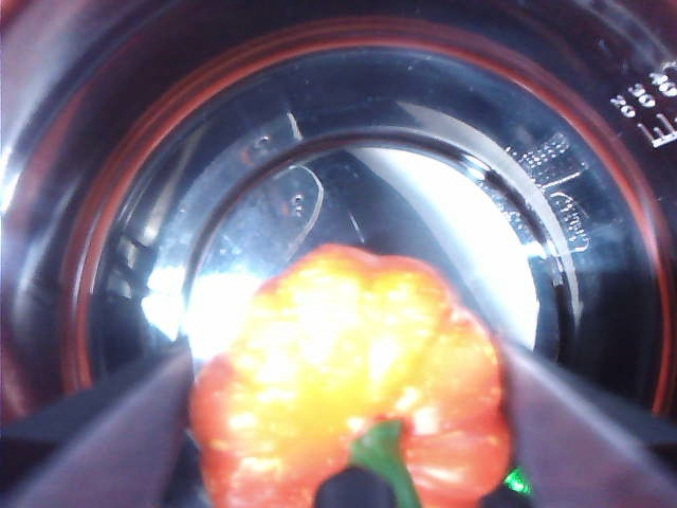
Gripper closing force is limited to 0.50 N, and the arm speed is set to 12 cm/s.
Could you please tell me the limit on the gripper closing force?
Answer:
The gripper closing force is limited to 0.50 N.
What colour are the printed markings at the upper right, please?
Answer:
White.
What depth would a depth sensor at the camera report for the spot at column 534, row 149? Answer in cm. Tell me briefly.
Answer:
Somewhere near 15.5 cm.
Identify whichever of the spot at column 208, row 135 and the spot at column 319, row 280 lies farther from the camera. Tell me briefly.
Answer:
Farther: the spot at column 208, row 135
Which sits closer to the camera, the spot at column 388, row 84 or the spot at column 16, row 31, in this frame? Answer in a sentence.
Answer:
It looks like the spot at column 16, row 31 is nearer.
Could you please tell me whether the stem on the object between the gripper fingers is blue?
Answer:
No, the stem is green.
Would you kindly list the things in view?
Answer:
A pumpkin- or pepper-like object, gripper fingers, a clear round container.
How far away from the viewer does the pumpkin located at column 349, row 393 sit? Answer in cm. Tell me briefly.
Answer:
9.4 cm from the camera.
